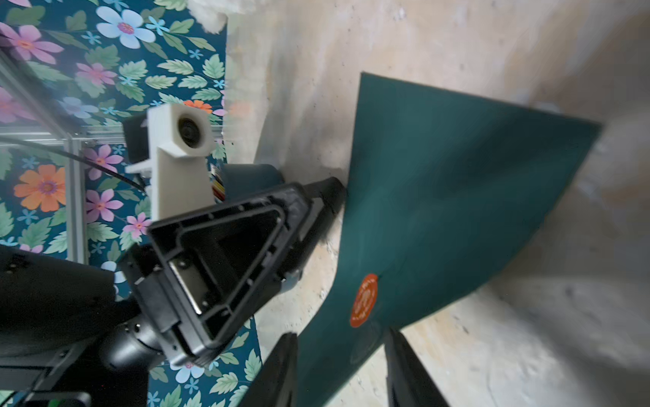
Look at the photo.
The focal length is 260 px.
Input: Report the depth value at the spot at (563,264). Tell me briefly.
Output: It's 7.2 cm away.
Input: Need depth of the spot at (178,110) from the camera. Tell me briefly.
Output: 14.7 cm from the camera.
Input: The spot at (68,12) — depth? Tell me briefly.
Output: 45.5 cm or so.
